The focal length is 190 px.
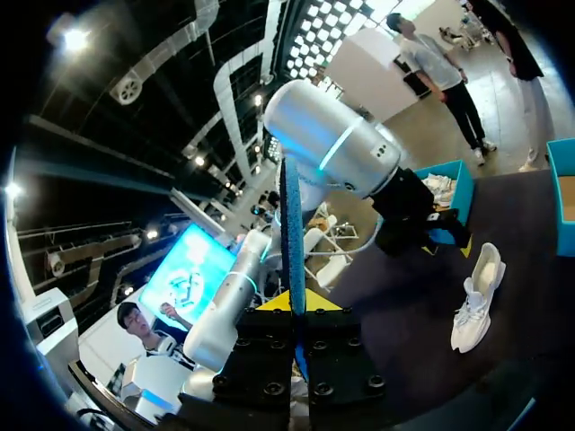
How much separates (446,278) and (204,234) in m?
1.955

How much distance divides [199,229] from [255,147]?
21.872 ft

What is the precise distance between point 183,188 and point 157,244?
8.305ft

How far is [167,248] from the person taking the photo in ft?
20.025

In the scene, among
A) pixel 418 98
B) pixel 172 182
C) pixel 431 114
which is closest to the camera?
pixel 431 114

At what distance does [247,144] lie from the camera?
756.1cm

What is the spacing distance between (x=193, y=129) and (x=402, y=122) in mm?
6183

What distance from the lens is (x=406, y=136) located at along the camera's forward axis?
10.579 ft

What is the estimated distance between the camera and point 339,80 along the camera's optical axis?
4791 millimetres

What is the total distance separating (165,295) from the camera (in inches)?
54.88

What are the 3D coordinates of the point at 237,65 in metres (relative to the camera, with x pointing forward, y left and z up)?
(3.796, 1.778, 4.430)

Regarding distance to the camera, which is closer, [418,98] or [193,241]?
[193,241]

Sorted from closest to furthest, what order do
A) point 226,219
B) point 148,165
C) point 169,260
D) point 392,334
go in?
point 392,334, point 169,260, point 148,165, point 226,219

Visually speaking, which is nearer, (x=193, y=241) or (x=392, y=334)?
(x=392, y=334)

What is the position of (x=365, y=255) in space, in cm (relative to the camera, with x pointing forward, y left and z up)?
(96.2, -34.8, -18.6)

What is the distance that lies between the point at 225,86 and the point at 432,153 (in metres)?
5.559

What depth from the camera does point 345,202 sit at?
13.126 ft

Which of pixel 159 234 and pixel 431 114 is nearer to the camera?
pixel 431 114

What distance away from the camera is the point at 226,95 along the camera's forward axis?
15.291 feet

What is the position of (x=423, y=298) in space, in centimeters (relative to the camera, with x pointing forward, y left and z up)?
(50.0, -41.6, -26.2)

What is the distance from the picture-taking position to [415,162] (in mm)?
2442

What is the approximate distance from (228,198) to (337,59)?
6.730 metres

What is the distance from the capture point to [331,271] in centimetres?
182.1
